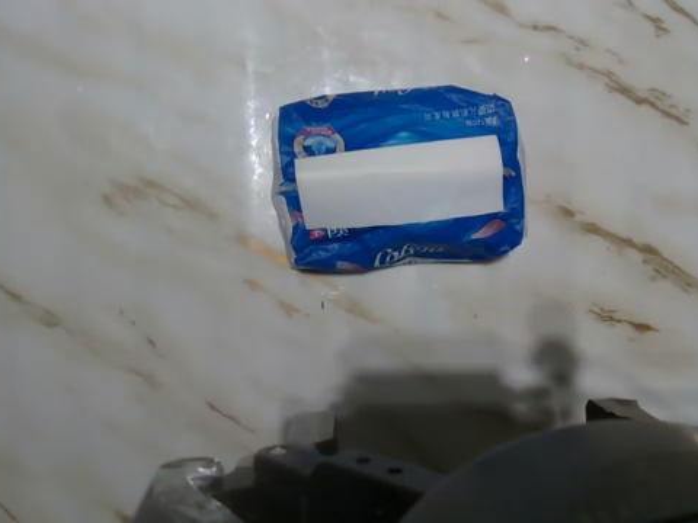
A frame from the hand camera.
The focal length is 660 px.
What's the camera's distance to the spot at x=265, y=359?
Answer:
Roughly 426 millimeters.
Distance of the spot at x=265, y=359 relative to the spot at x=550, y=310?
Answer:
Roughly 188 millimeters.
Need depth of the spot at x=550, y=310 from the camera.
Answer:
Roughly 429 millimeters.
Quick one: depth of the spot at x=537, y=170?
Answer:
Roughly 426 millimeters.
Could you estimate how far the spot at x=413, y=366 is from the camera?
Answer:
Roughly 428 millimeters.
